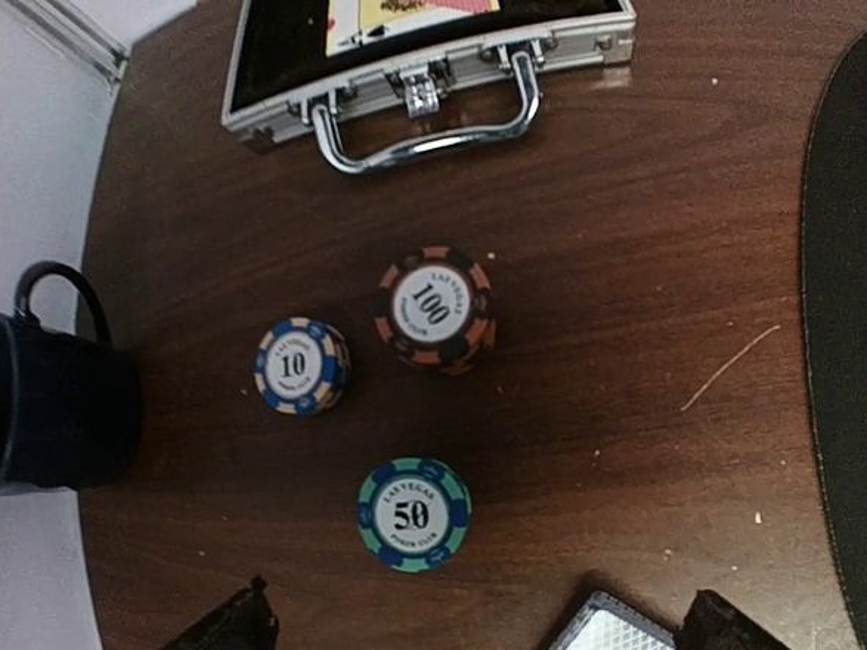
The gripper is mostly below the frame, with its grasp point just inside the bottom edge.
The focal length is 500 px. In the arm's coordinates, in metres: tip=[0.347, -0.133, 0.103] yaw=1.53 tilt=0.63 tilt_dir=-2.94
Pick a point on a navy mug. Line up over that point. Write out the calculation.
Navy mug: at (62, 392)
Spot straight below the gripper: (517, 548)
Gap right in the picture ≈ -0.200 m
Gap up in the picture ≈ 0.056 m
Picture right, in the arm's axes = (cos(yaw), sin(yaw)) = (cos(1.53), sin(1.53)) = (0.041, 0.999)
Picture up, in the arm's axes = (-sin(yaw), cos(yaw)) = (-0.999, 0.041)
Move = gap right × picture right + gap up × picture up = -0.200 × (0.041, 0.999) + 0.056 × (-0.999, 0.041) = (-0.064, -0.198) m
Goal = tip + move = (0.347, -0.133) + (-0.064, -0.198) = (0.283, -0.331) m
Distance to move = √((-0.064)² + (-0.198)²) = 0.208 m
Lined up to begin with (within 0.02 m)? 0.208 ≥ 0.02, so no
